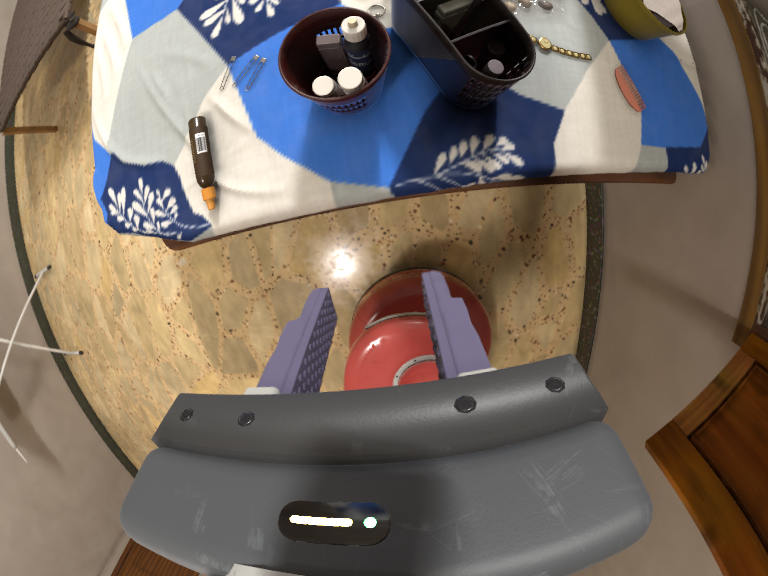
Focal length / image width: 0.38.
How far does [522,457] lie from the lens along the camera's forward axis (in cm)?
4.1

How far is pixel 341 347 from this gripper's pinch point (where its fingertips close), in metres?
0.984

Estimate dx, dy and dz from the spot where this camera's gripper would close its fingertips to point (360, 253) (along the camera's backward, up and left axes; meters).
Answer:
(-0.819, 0.119, 0.075)

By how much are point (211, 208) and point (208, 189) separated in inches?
1.05

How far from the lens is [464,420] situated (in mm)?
53

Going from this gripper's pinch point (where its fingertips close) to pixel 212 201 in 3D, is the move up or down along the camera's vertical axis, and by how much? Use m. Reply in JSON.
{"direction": "up", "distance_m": 0.121}

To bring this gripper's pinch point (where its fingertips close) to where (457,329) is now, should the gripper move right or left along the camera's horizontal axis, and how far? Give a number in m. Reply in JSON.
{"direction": "right", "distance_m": 0.029}

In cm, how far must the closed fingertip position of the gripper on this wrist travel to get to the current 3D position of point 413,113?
27.5

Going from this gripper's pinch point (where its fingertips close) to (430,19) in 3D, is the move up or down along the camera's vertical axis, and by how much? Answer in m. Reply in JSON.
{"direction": "up", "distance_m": 0.243}

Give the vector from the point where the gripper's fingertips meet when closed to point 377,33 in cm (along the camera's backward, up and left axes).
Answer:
(-5.8, 25.1, 0.3)

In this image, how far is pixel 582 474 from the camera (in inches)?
1.35

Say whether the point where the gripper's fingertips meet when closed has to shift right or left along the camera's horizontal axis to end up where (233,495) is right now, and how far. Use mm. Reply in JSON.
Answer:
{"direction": "left", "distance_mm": 25}

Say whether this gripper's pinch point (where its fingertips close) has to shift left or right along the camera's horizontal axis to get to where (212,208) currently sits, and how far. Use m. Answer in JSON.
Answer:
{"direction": "left", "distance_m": 0.229}

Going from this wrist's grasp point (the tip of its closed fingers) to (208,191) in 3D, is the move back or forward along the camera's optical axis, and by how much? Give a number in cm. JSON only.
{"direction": "forward", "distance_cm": 17.8}

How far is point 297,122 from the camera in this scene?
12.66 inches

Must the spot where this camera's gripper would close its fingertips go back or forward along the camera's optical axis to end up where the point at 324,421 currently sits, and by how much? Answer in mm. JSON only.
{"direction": "back", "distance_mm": 95}

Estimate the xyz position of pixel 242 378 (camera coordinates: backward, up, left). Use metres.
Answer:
(-1.177, -0.406, 0.635)

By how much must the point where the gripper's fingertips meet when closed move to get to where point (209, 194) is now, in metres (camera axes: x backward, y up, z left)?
(-0.180, 0.129, 0.230)

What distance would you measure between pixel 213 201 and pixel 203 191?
0.020 meters

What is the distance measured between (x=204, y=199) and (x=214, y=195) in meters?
0.015
